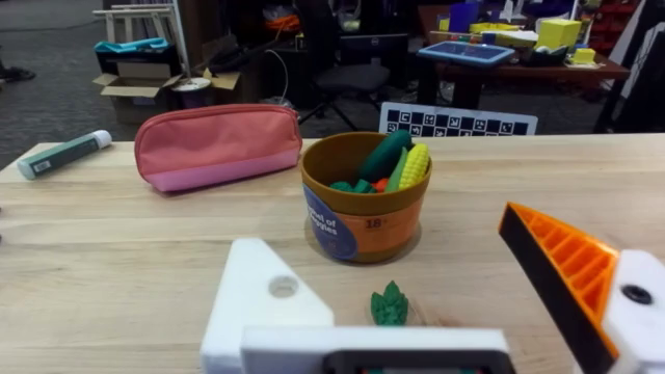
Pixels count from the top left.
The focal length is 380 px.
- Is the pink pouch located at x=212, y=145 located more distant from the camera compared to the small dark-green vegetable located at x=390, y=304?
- yes
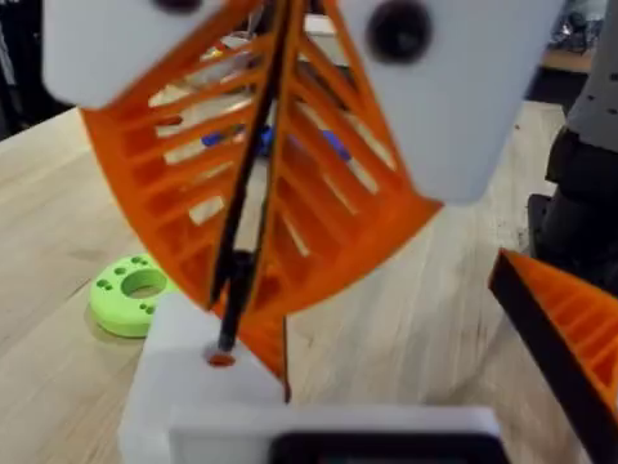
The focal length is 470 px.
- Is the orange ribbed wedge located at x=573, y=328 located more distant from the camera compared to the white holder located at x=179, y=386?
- yes
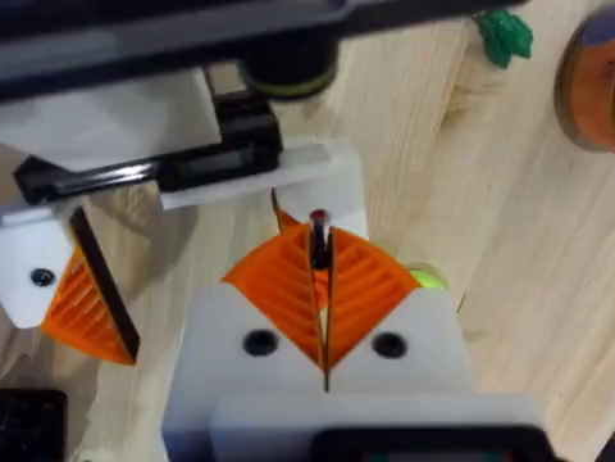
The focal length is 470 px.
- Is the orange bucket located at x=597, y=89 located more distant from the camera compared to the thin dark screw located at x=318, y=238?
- yes
